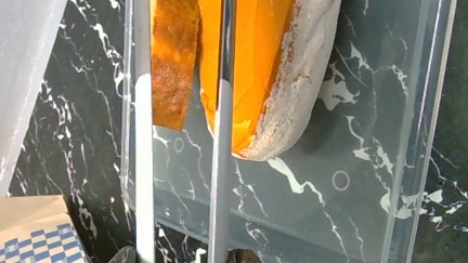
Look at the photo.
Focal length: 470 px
With only leftward moves allowed in the camera's view, which of the brown slice at [177, 26] or the loaf at [274, 36] should be moved to close the gap between them? the loaf
Which way, right or left, should the view swing so the shot moves off the loaf at [274, 36] and onto the brown slice at [177, 26]? left
